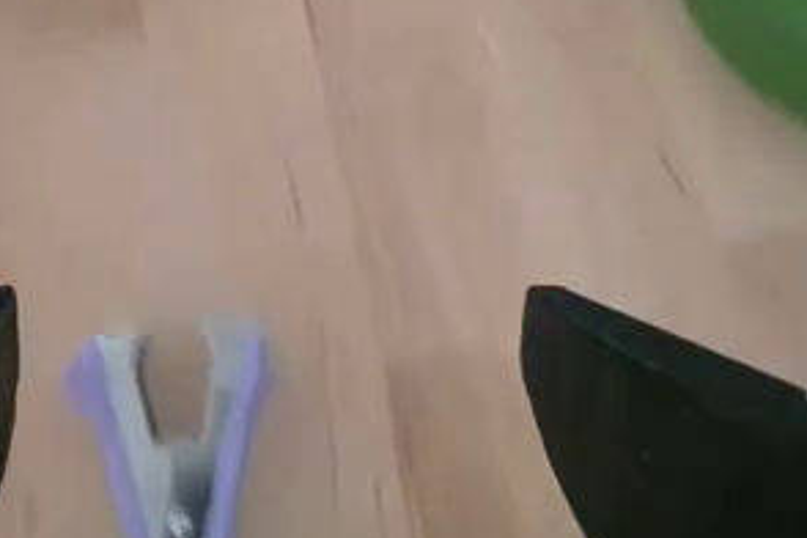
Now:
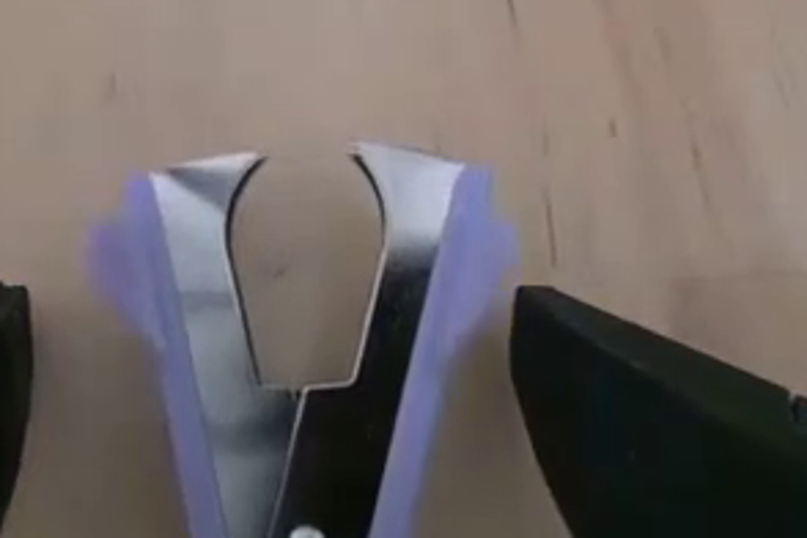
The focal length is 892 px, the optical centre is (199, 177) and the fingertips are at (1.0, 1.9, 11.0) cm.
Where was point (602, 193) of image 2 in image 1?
[351, 323]
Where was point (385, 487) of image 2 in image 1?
[215, 494]
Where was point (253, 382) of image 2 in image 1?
[153, 444]
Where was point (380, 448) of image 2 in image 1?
[213, 476]
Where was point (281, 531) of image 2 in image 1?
[168, 516]
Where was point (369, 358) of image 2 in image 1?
[210, 431]
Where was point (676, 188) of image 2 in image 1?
[392, 315]
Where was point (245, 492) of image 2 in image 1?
[149, 500]
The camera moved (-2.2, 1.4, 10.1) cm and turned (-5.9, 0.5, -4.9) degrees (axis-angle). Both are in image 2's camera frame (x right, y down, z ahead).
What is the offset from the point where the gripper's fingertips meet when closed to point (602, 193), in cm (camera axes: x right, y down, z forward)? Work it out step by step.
Match in image 1: (351, 323)
Lens distortion: small
Corrected for the turn = (351, 323) rotated by (5.9, -0.5, 4.9) degrees = (332, 242)
Parallax in x = 332 - 602 = -270 px
Pixels from centre = 332 - 199 = 133 px
Depth = (focal length * move right - pixels from centre * move ahead) / parallax = (892 * (-2.2) - 133 * 10.1) / (-270) = (-1962.4 - 1343.3) / (-270) = -3305.7 / (-270) = 12.2 cm
Right of the camera = (x - centre x) * depth / focal length = (602 - 199) * 12.2 / 892 = 5.5 cm
Down from the camera = (y - centre y) * depth / focal length = (193 - 177) * 12.2 / 892 = 0.2 cm
From the fingertips = (right, down, depth) - fingertips = (5.5, 0.2, 12.2) - (1.0, 1.9, 11.0) = (4.5, -1.7, 1.2) cm
Between the fingers? no
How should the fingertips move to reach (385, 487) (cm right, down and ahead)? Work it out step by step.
Match in image 1: (215, 494)
Lens distortion: small
Corrected for the turn = (215, 494) rotated by (5.9, -0.5, 4.9) degrees = (184, 394)
Parallax in x = 184 - 385 = -201 px
Pixels from centre = 184 - 199 = -15 px
Depth = (focal length * move right - pixels from centre * move ahead) / parallax = (892 * (-2.2) - (-15) * 10.1) / (-201) = (-1962.4 - (-151.5)) / (-201) = -1810.9 / (-201) = 9.0 cm
Right of the camera = (x - centre x) * depth / focal length = (385 - 199) * 9.0 / 892 = 1.9 cm
Down from the camera = (y - centre y) * depth / focal length = (487 - 177) * 9.0 / 892 = 3.1 cm
From the fingertips = (right, down, depth) - fingertips = (1.9, 3.1, 9.0) - (1.0, 1.9, 11.0) = (0.9, 1.2, -2.0) cm
Between the fingers? yes
